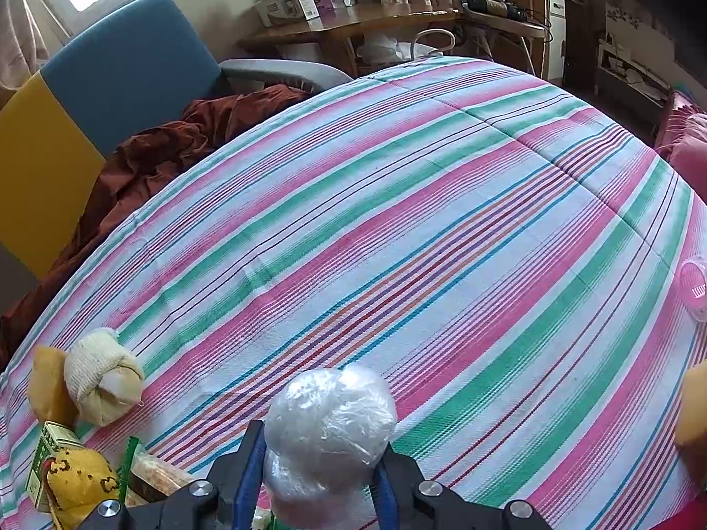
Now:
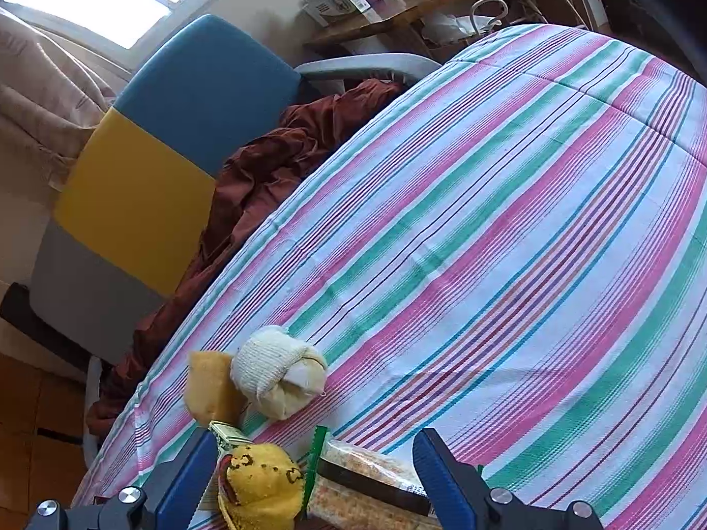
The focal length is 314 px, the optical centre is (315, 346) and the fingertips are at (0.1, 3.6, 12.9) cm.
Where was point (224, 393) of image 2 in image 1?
[59, 393]
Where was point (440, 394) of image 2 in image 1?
[246, 417]
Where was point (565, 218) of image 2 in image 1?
[419, 243]
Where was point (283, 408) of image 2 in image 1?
[100, 415]
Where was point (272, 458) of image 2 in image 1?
[88, 465]
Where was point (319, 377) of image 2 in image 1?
[133, 387]
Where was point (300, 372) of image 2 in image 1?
[113, 380]
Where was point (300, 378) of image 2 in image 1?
[113, 386]
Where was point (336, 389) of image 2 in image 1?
[154, 400]
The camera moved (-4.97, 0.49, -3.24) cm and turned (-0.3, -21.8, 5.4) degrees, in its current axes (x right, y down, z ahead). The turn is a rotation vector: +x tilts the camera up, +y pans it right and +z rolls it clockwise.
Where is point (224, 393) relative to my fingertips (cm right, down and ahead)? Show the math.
In image 1: (59, 393)
Lens distortion: too large to triangulate
Depth by eye: about 25.4 cm
Right of the camera: about -7.6 cm
Down from the camera: about 4.0 cm
From the fingertips = (right, down, depth) - fingertips = (-7.6, 4.0, 25.4) - (0.1, 3.6, 12.9) = (-7.7, 0.4, 12.5) cm
Between the fingers? no
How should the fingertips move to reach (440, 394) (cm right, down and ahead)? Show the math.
In image 1: (246, 417)
Lens distortion: too large to triangulate
Depth by eye: about 16.9 cm
Right of the camera: about 7.2 cm
Down from the camera: about 2.8 cm
From the fingertips = (right, down, depth) - fingertips = (7.2, 2.8, 16.9) - (0.1, 3.6, 12.9) = (7.1, -0.8, 4.0) cm
Between the fingers? no
